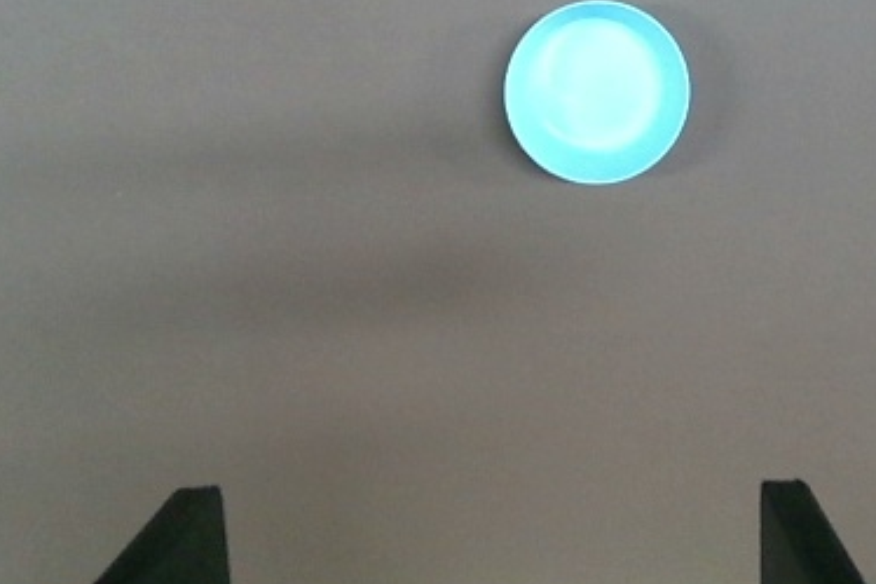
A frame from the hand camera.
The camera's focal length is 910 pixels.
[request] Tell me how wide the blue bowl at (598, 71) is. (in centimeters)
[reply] 12.1 cm
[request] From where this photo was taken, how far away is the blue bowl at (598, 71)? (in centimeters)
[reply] 61.4 cm
